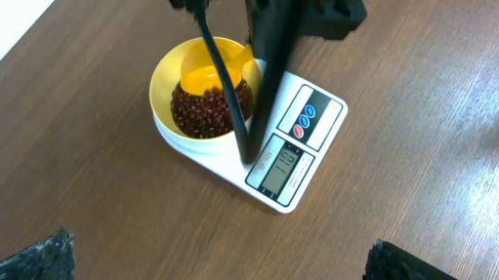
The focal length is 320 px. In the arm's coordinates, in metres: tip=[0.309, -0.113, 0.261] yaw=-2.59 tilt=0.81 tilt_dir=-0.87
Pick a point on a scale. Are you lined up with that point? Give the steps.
Scale: at (308, 115)
Going straight down, the gripper lands at: (261, 257)
Gap right in the image ≈ 0.060 m
Gap up in the image ≈ 0.158 m
Image right, in the arm's axes = (cos(yaw), sin(yaw)) = (cos(-2.59), sin(-2.59)) = (-0.852, -0.524)
Image up, in the arm's axes = (-sin(yaw), cos(yaw)) = (0.524, -0.852)
Move = gap right · image right + gap up · image up = 0.060 · (-0.852, -0.524) + 0.158 · (0.524, -0.852) = (0.032, -0.166) m
Target = tip + move = (0.309, -0.113) + (0.032, -0.166) = (0.341, -0.279) m
Length of the move = √(0.032² + (-0.166)²) = 0.169 m
Lined up (within 0.02 m)? 0.169 ≥ 0.02, so no
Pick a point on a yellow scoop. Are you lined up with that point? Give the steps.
Yellow scoop: at (199, 74)
Going straight down, the gripper lands at: (261, 257)
Gap right in the image ≈ -0.057 m
Gap up in the image ≈ 0.184 m
Image right, in the arm's axes = (cos(yaw), sin(yaw)) = (cos(-2.59), sin(-2.59)) = (-0.852, -0.524)
Image up, in the arm's axes = (-sin(yaw), cos(yaw)) = (0.524, -0.852)
Move = gap right · image right + gap up · image up = -0.057 · (-0.852, -0.524) + 0.184 · (0.524, -0.852) = (0.145, -0.127) m
Target = tip + move = (0.309, -0.113) + (0.145, -0.127) = (0.454, -0.240) m
Length of the move = √(0.145² + (-0.127)²) = 0.193 m
Lined up (within 0.02 m)? 0.193 ≥ 0.02, so no
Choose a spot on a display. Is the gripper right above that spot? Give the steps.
Display: at (275, 179)
Going straight down, the gripper lands at: (261, 257)
Gap right in the image ≈ 0.019 m
Gap up in the image ≈ 0.083 m
Image right, in the arm's axes = (cos(yaw), sin(yaw)) = (cos(-2.59), sin(-2.59)) = (-0.852, -0.524)
Image up, in the arm's axes = (-sin(yaw), cos(yaw)) = (0.524, -0.852)
Move = gap right · image right + gap up · image up = 0.019 · (-0.852, -0.524) + 0.083 · (0.524, -0.852) = (0.027, -0.081) m
Target = tip + move = (0.309, -0.113) + (0.027, -0.081) = (0.336, -0.194) m
Length of the move = √(0.027² + (-0.081)²) = 0.085 m
Lined up (within 0.02 m)? 0.085 ≥ 0.02, so no
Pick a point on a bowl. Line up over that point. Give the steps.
Bowl: at (167, 73)
Going straight down, the gripper lands at: (261, 257)
Gap right in the image ≈ -0.097 m
Gap up in the image ≈ 0.196 m
Image right, in the arm's axes = (cos(yaw), sin(yaw)) = (cos(-2.59), sin(-2.59)) = (-0.852, -0.524)
Image up, in the arm's axes = (-sin(yaw), cos(yaw)) = (0.524, -0.852)
Move = gap right · image right + gap up · image up = -0.097 · (-0.852, -0.524) + 0.196 · (0.524, -0.852) = (0.185, -0.116) m
Target = tip + move = (0.309, -0.113) + (0.185, -0.116) = (0.494, -0.229) m
Length of the move = √(0.185² + (-0.116)²) = 0.218 m
Lined up before the move (within 0.02 m)? 0.218 ≥ 0.02, so no
